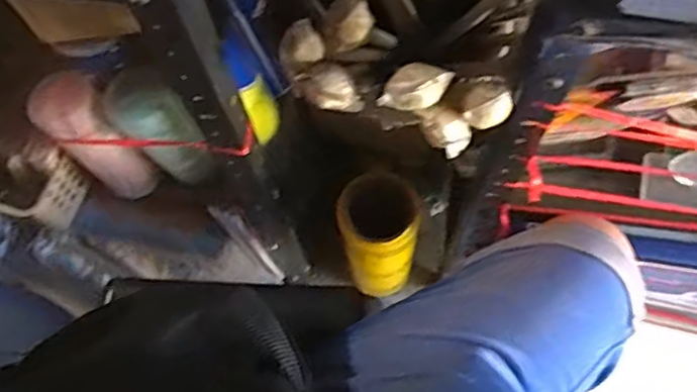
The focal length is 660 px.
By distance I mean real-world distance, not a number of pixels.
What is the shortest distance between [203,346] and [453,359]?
19.8cm

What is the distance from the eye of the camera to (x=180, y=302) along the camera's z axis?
530mm

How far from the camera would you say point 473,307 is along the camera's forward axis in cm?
57.0

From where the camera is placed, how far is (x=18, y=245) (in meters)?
0.84

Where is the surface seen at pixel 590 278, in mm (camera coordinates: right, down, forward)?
(209, 71, 575)

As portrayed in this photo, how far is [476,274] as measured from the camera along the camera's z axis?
2.007 feet

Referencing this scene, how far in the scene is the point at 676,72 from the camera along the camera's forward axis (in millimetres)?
419

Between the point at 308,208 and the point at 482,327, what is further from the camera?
the point at 308,208

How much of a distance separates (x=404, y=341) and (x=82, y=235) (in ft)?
1.46

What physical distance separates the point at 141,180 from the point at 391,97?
0.35m

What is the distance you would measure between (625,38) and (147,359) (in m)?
0.37

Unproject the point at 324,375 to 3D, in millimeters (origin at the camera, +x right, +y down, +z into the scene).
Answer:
(-21, 155, 575)

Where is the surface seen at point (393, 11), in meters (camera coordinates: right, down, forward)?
(0.041, -0.167, 0.602)

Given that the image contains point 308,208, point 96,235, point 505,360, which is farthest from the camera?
point 308,208

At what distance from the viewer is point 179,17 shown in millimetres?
401

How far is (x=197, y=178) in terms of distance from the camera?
70.3 centimetres

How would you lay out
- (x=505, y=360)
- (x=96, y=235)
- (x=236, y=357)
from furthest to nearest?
(x=96, y=235) → (x=505, y=360) → (x=236, y=357)

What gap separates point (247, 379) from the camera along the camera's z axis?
1.452 feet

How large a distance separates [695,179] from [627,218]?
0.08 meters

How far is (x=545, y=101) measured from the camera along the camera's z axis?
437 millimetres

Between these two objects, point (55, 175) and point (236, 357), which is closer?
point (236, 357)

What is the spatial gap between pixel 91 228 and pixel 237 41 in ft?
1.08

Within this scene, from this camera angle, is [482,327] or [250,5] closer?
[482,327]
